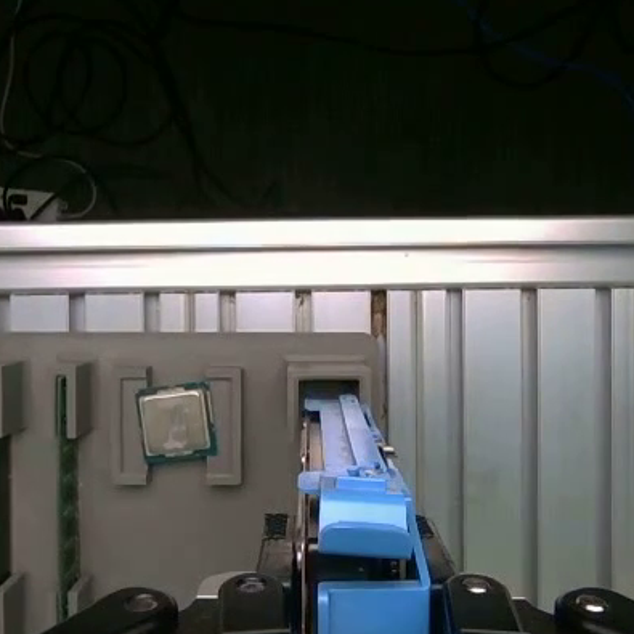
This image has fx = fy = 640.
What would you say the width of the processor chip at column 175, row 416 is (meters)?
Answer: 0.035 m
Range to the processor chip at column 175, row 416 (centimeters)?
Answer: 31.5 cm
